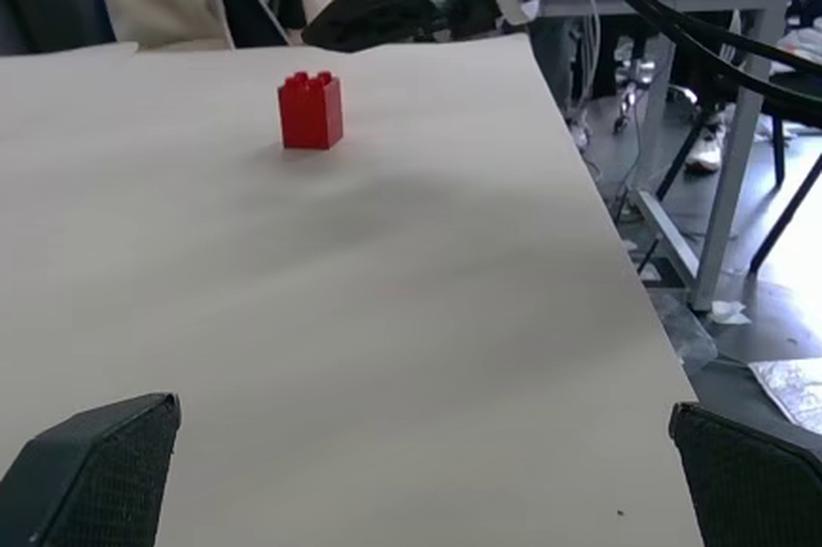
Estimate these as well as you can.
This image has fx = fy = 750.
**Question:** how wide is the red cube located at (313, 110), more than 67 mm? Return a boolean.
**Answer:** False

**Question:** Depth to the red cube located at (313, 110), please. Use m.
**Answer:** 0.461 m

